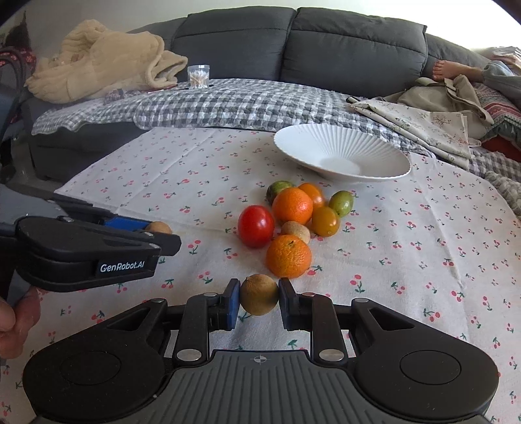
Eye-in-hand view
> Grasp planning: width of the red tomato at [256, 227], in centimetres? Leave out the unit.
3.3
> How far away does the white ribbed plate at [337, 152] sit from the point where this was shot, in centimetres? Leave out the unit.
39.4
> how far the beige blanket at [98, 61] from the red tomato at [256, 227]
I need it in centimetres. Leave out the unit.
125.5
